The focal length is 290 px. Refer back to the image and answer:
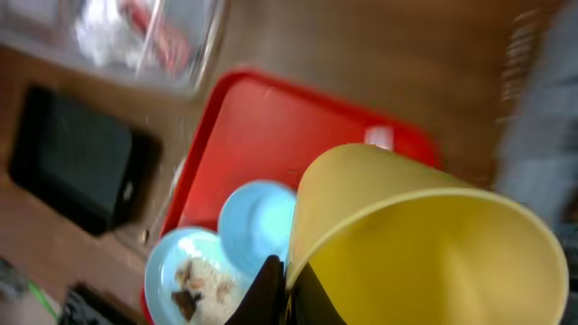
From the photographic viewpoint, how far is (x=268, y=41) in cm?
39.4

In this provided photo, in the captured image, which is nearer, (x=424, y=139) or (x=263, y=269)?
(x=263, y=269)

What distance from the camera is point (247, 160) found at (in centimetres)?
40.1

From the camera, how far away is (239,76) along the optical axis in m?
0.40

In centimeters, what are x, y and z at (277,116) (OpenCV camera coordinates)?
(-1.1, -5.9, 38.6)

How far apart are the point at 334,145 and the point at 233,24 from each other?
225 millimetres

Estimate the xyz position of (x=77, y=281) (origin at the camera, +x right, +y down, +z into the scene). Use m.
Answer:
(-0.376, 0.215, 0.522)

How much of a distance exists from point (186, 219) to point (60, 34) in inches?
15.20

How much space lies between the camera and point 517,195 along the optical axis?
0.25 metres

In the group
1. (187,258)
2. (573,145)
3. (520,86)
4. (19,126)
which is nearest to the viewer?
(573,145)

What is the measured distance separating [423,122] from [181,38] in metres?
0.35

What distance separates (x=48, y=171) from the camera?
54.5 cm

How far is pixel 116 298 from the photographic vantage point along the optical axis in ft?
1.60

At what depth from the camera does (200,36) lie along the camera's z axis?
1.390 ft

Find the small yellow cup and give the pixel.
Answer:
(425, 244)

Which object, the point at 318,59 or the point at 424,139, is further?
the point at 318,59

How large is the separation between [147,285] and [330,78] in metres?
0.40

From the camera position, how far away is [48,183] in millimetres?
544
